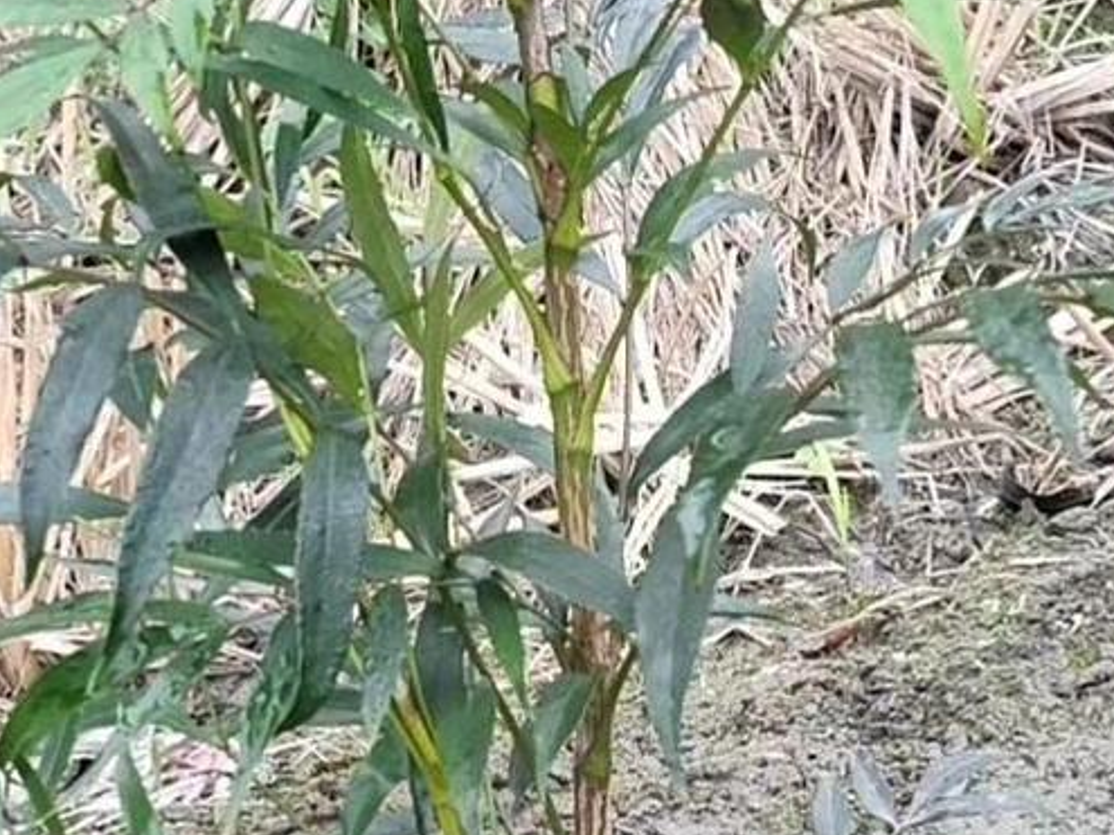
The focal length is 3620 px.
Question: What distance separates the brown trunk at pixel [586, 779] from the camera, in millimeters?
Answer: Approx. 1297 mm

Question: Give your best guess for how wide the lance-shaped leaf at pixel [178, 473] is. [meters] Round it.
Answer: Approx. 0.02 m

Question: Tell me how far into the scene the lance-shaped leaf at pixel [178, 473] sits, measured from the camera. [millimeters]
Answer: Approx. 1017 mm

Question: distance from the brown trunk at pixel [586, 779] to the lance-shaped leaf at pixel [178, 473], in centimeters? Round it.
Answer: Approx. 32 cm

